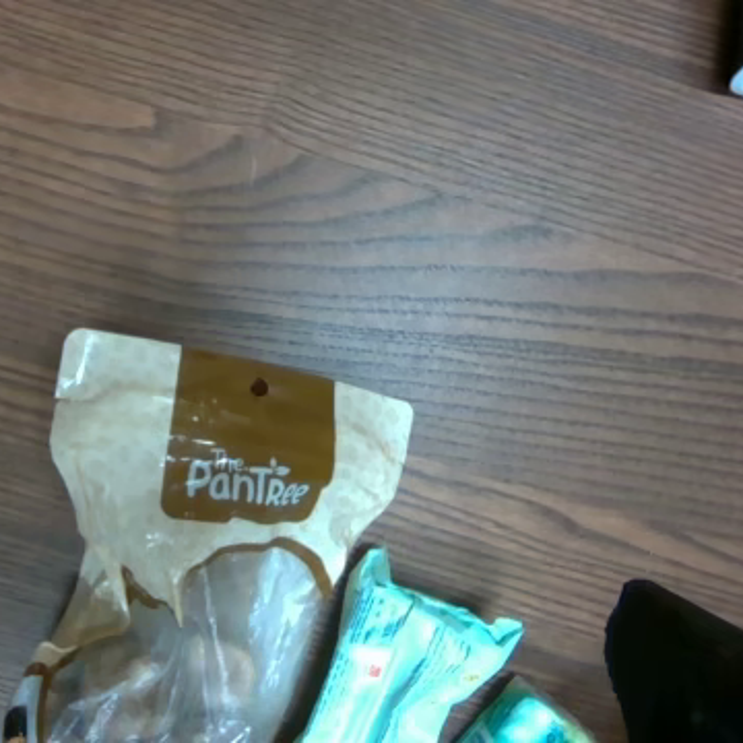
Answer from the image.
Q1. Is a right pan the correct fix for the pantree pouch at (230, 457) being off-centre?
A1. no

Q2. Suppose a check flags an error unless the teal wrapper at (533, 713) sits left of the gripper from the camera's view. Would the check pass?
A2. no

Q3. Would the pantree pouch at (230, 457) survive a crop that discards the right half of the image?
A3. yes

